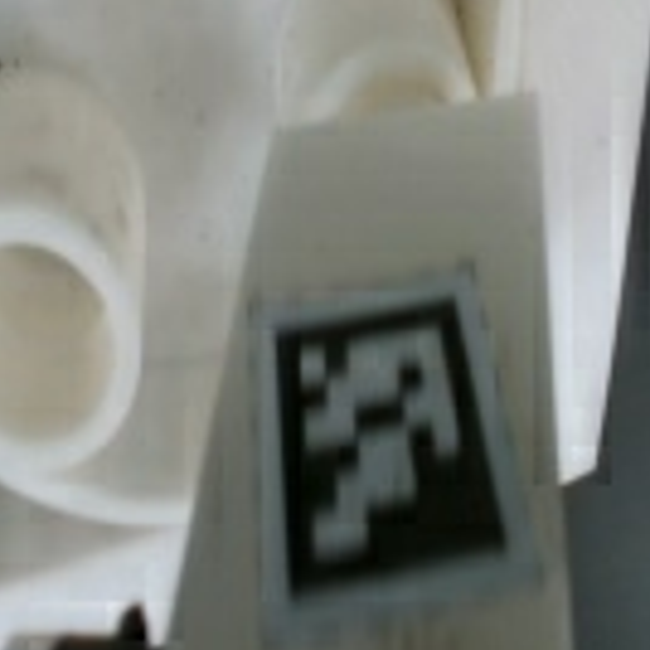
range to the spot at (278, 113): 13 cm
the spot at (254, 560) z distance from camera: 6 cm
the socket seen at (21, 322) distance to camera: 14 cm
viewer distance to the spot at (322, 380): 7 cm
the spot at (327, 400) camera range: 7 cm
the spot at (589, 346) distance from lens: 14 cm
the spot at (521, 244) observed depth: 8 cm
